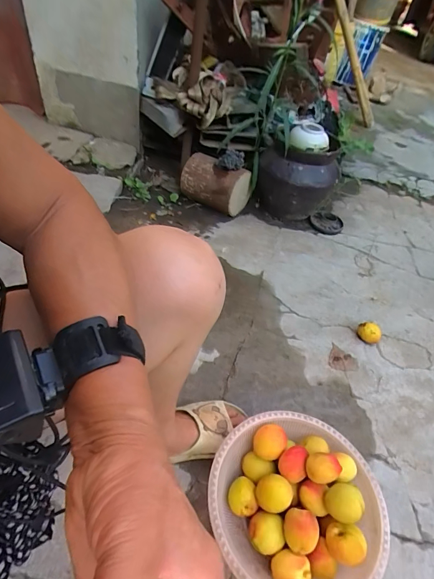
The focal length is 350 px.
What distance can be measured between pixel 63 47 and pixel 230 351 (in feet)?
3.518

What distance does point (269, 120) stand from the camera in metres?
1.194

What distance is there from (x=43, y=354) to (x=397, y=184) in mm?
1638

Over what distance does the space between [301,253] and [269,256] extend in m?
0.112

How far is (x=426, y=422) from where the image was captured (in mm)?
758

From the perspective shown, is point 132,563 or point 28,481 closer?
point 132,563

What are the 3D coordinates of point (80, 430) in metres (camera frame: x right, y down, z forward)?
(-0.083, 0.085, 0.212)

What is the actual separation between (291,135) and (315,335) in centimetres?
64.6

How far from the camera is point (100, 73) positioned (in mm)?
1131

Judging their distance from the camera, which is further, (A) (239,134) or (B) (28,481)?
(A) (239,134)

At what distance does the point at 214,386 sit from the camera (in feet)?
2.468

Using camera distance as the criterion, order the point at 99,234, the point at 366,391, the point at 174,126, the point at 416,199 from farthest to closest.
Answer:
1. the point at 416,199
2. the point at 174,126
3. the point at 366,391
4. the point at 99,234

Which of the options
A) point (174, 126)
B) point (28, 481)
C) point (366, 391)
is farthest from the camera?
point (174, 126)

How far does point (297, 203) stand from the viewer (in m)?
1.142

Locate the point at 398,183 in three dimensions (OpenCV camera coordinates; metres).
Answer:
(0.794, -0.466, 1.538)

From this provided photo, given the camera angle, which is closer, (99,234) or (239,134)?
(99,234)

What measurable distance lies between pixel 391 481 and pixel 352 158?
1.321 m

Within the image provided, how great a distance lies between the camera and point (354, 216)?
1.314 m

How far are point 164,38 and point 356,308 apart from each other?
1010mm

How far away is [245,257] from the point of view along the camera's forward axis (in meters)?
1.059

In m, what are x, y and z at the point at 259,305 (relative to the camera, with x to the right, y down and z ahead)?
(0.115, 0.043, 0.942)

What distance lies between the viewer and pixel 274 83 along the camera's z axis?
1011mm

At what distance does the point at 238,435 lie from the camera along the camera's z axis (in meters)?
0.597
